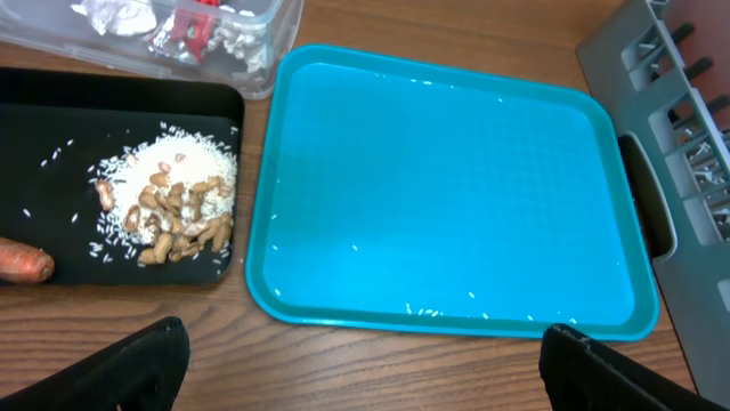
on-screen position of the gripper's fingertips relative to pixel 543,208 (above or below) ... below
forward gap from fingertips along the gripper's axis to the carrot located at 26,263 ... 0.15 meters
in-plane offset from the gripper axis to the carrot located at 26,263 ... left by 0.25 meters, down by 0.08 meters
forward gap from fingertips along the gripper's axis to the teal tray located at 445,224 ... 0.26 meters
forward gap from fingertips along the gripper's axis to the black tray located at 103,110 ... 0.29 meters
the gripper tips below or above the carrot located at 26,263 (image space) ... below
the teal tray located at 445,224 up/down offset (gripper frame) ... down by 0.11 meters
